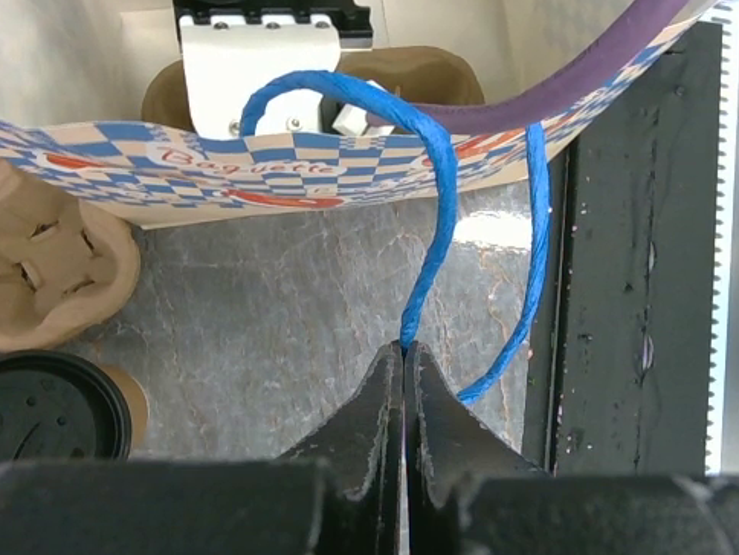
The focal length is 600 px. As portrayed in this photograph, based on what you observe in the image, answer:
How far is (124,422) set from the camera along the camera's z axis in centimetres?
31.8

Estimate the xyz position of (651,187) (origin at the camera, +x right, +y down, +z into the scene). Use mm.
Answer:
(214, -68, 439)

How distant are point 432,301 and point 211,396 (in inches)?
6.47

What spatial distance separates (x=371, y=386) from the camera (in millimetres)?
113

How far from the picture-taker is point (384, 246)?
1.396 feet

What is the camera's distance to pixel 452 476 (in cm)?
7.2

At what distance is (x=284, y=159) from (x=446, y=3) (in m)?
0.28

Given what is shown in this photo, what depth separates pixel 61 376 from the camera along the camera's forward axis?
0.30 meters

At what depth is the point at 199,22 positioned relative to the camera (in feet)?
0.78

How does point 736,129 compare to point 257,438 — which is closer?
point 257,438

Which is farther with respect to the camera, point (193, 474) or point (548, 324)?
point (548, 324)

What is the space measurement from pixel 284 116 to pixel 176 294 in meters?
0.23

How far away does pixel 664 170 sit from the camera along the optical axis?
44.1 cm

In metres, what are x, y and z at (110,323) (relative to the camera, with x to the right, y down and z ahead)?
(-0.172, 0.031, 0.410)

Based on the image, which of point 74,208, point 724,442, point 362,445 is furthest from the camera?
point 724,442

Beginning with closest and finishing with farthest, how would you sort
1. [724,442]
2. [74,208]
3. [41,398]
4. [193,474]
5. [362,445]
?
[193,474], [362,445], [41,398], [74,208], [724,442]

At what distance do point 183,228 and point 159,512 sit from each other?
1.330 ft

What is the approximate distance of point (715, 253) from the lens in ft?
1.44

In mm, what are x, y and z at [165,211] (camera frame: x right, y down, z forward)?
(-114, -37, 346)

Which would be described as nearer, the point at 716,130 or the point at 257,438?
the point at 257,438

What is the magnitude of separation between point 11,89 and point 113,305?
0.14 metres

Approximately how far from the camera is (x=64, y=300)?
15.40 inches

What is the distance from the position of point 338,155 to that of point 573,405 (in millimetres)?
292
